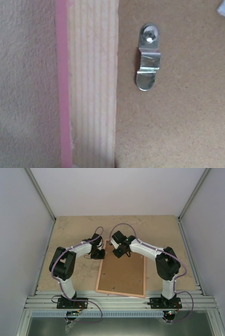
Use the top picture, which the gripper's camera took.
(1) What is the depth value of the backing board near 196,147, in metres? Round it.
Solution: 0.10 metres
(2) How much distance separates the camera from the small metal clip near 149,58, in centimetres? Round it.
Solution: 9 centimetres
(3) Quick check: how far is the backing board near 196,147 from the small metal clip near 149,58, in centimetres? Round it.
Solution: 5 centimetres
